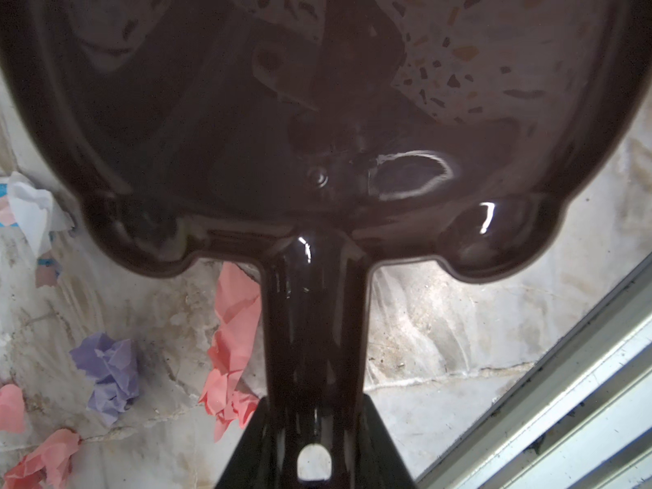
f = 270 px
How much is the distance from the spot at pixel (181, 292) to the spot at pixel (522, 458) (inches)? -> 8.2 inches
How much is the distance from the spot at pixel (631, 196) to the spot at pixel (302, 396) (inches)? -> 5.7 inches
How much is the distance from the spot at pixel (192, 281) to the spot at pixel (192, 414) (inches)? -> 3.6 inches
Please verify whether the lens is less than 3 inches from the spot at pixel (192, 281). -> No
